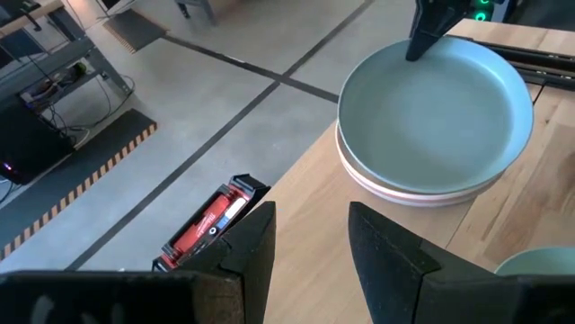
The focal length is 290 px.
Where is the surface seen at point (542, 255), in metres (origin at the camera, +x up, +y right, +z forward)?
(-0.113, 0.315, 0.358)

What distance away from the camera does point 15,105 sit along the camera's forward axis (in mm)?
2041

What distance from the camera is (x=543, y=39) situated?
617 millimetres

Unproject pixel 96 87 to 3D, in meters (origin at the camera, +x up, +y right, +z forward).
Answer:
(0.756, -1.905, 2.846)

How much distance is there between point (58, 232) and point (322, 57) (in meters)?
2.246

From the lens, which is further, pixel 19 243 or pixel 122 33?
pixel 122 33

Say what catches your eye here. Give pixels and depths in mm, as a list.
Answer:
- pinkish plate (403, 194): 287 mm
- top plate (436, 112): 320 mm

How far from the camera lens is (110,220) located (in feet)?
5.879

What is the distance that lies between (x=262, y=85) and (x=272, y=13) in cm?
121.6

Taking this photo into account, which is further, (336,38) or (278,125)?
(336,38)

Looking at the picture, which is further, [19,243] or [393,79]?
[19,243]

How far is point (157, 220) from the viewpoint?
1.705 meters

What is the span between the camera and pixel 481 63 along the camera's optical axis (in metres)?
0.319

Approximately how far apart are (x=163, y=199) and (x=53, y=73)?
159.5cm

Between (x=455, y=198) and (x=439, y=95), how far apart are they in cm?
12.0

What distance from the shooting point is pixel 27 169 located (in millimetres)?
2217

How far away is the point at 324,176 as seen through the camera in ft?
1.179

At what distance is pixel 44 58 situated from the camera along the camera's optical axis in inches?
89.91
